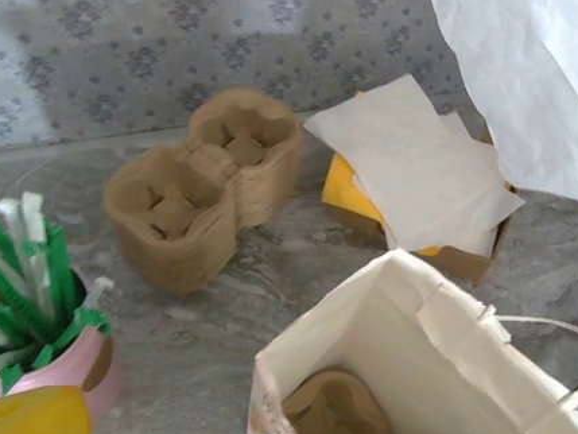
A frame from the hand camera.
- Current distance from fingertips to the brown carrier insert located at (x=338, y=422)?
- Approximately 434 millimetres.
